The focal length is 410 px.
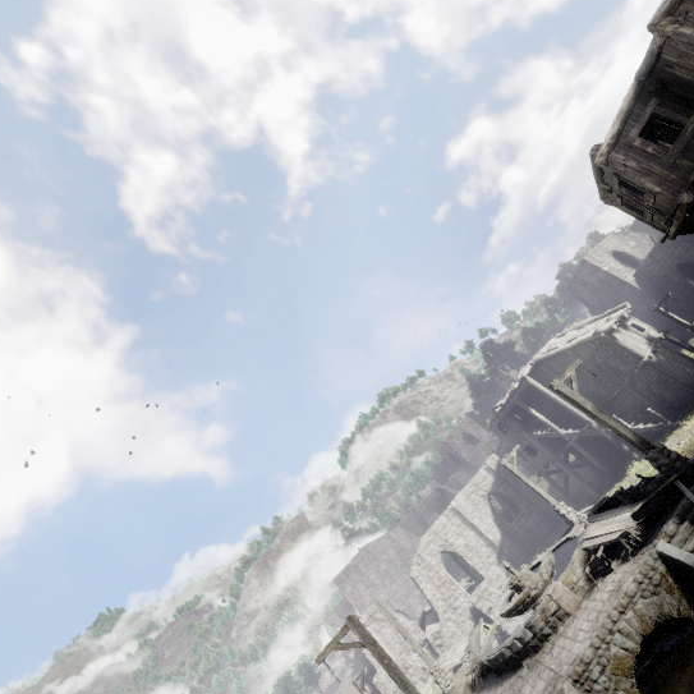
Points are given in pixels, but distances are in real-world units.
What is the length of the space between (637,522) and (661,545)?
6.42 feet

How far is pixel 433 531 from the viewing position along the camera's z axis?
1367 inches

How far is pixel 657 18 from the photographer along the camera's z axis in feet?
32.9

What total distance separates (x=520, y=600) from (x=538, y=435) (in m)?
19.5

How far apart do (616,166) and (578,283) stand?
1246 inches

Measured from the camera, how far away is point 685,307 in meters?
34.3

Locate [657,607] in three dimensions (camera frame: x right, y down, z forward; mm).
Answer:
(7838, 6549, 9397)

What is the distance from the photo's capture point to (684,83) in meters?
11.1

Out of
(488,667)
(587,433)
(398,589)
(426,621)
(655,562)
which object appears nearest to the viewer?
(655,562)

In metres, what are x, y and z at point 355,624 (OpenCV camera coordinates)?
(0.33, 7.83, 11.04)

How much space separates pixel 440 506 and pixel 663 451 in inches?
2189

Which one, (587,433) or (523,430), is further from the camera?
(523,430)

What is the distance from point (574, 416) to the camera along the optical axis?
1194 inches

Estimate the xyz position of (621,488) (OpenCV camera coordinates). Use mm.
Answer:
(10983, 5657, 15218)

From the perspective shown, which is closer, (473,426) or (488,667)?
(488,667)

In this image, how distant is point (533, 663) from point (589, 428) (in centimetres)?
2242

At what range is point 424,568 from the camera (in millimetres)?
33357

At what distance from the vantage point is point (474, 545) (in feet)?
110

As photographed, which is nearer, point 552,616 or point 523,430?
point 552,616

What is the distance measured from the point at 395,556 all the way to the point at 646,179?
2030 inches

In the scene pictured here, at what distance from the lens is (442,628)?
30.9 meters

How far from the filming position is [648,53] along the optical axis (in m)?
10.9

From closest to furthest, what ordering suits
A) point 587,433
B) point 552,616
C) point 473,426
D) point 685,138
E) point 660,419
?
point 685,138 → point 552,616 → point 660,419 → point 587,433 → point 473,426
